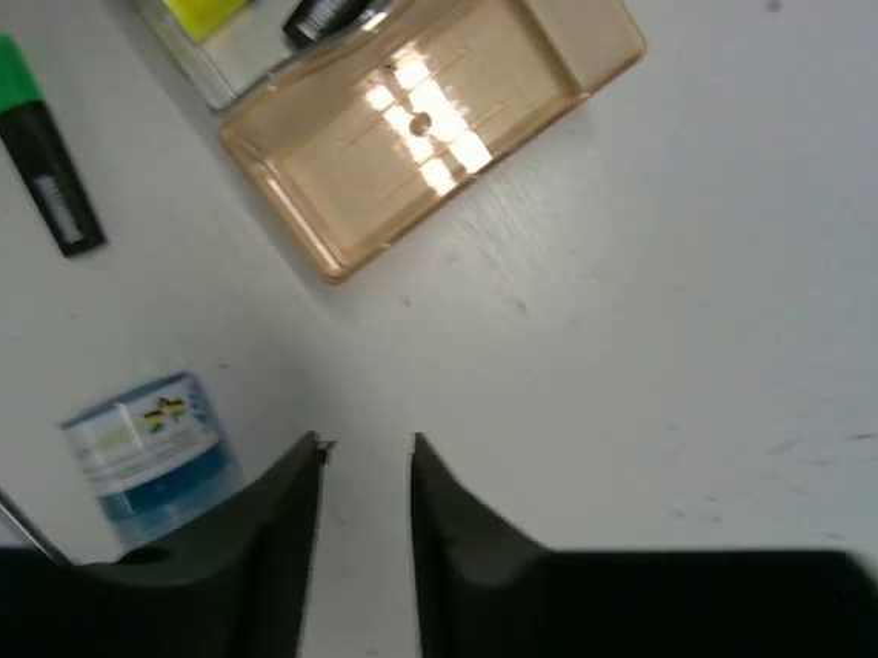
The gap between the jaw tips and the amber bin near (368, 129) is about 209mm.
